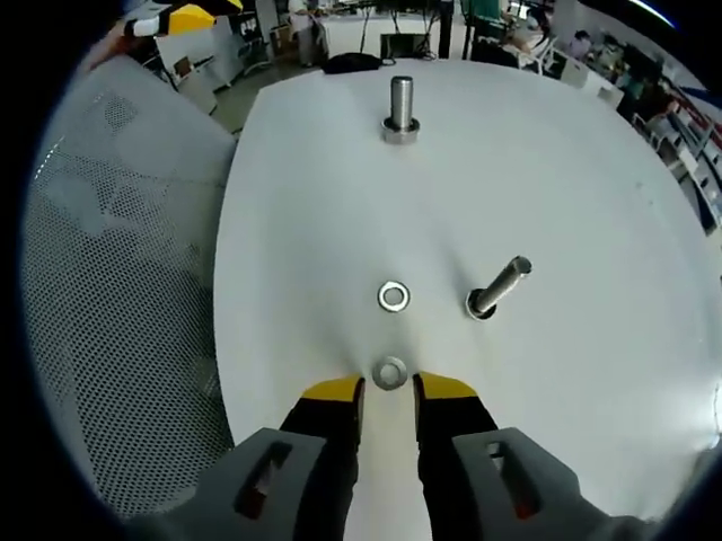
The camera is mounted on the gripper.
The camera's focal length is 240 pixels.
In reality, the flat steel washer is 20 mm wide.
